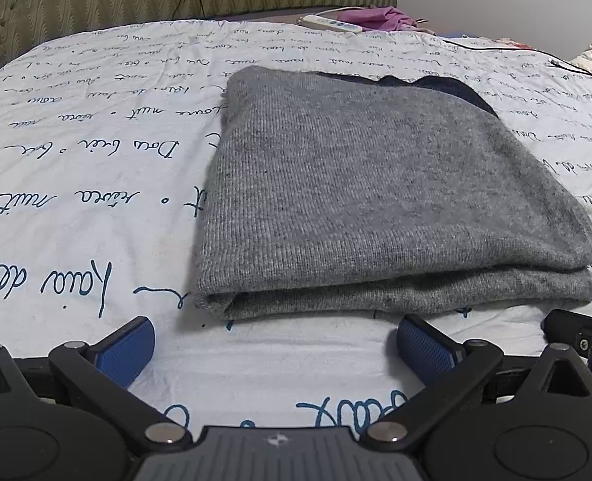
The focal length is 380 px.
Between point (440,287) and point (312,90), the greater distance from the camera belongs to point (312,90).
The estimated depth of point (570,371) from the camera is 7.5 cm.
Of point (191,58) and point (1,317), the shallower in depth is point (1,317).
The camera sees point (582,347) at a depth of 12.2 cm.
The distance from the camera to point (122,150) comes out to 24.0 cm.
